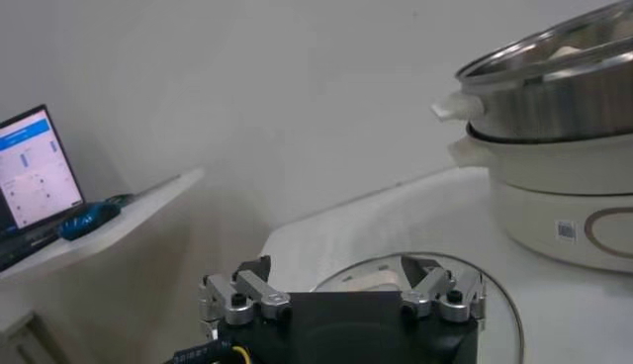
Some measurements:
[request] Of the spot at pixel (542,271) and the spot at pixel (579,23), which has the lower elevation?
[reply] It's the spot at pixel (542,271).
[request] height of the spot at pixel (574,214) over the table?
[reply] Its height is 72 mm.
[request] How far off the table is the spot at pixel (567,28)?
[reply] It's 211 mm up.
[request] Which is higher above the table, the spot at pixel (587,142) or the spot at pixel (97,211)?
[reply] It's the spot at pixel (97,211).
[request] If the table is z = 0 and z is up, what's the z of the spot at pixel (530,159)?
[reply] It's 128 mm up.
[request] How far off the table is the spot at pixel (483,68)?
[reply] It's 204 mm up.
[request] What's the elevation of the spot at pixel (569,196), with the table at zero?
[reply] It's 89 mm up.
